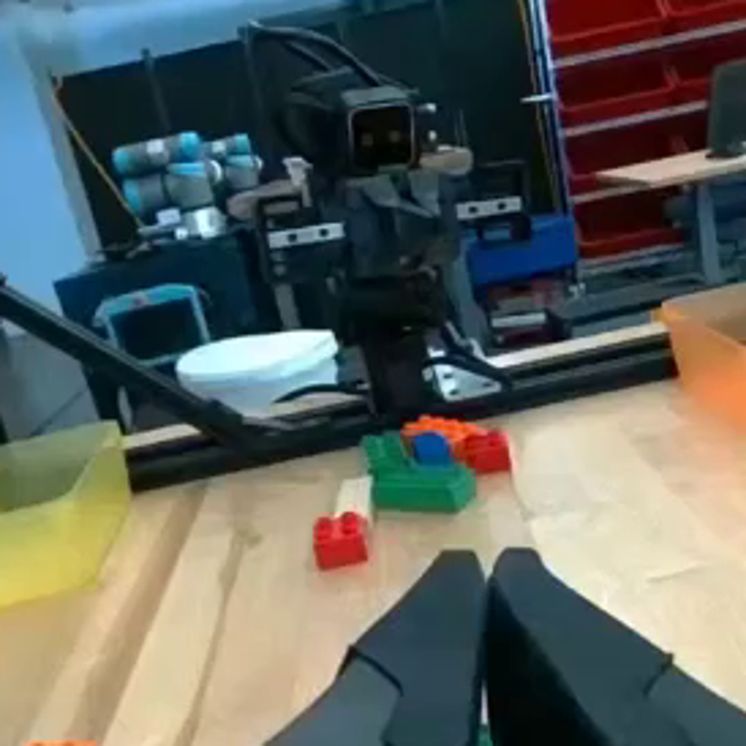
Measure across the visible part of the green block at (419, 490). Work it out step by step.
True size ≈ 7.1 cm
Edge pixels: (374, 490), (475, 490)
Apparent size = 475 − 374 = 101 px
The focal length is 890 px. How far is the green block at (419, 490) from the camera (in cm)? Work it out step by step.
Depth = focal length × true size / apparent size = 890 × 7.1 / 101 = 62.6 cm
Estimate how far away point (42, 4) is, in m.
4.794
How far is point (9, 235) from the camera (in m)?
5.034
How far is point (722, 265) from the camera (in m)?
3.648
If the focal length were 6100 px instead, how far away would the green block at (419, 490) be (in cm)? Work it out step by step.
Depth = focal length × true size / apparent size = 6100 × 7.1 / 101 = 428.8 cm
